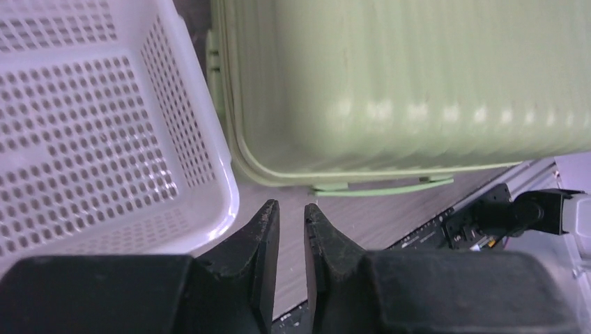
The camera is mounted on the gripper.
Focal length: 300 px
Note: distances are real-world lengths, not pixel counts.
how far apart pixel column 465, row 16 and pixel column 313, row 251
approximately 23.6cm

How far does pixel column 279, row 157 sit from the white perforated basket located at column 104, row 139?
approximately 22.8cm

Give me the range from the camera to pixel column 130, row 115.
approximately 33.8cm

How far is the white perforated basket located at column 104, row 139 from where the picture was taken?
approximately 33.0cm

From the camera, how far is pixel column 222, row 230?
approximately 27.3cm

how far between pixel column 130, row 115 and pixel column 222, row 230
approximately 18.0cm

